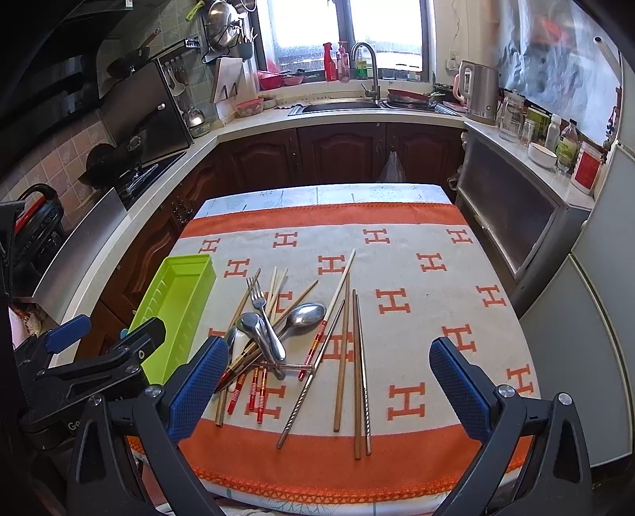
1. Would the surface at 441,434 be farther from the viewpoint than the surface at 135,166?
No.
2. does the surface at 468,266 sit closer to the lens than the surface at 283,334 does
No.
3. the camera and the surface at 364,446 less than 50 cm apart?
Yes.
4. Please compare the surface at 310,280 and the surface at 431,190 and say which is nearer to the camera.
surface at 310,280
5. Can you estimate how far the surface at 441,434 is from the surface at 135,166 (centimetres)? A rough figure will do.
107
